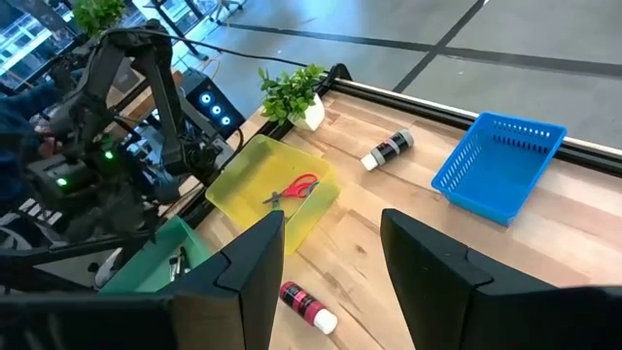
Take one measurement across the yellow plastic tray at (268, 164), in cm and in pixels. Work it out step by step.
Physical span ≈ 20.0 cm
Opposite edges: (244, 228), (303, 153)
Apparent span = √((303 - 244)² + (228 - 153)²) = 95 px
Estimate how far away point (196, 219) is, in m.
0.75
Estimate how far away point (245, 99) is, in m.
2.84
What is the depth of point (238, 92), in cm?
300.7
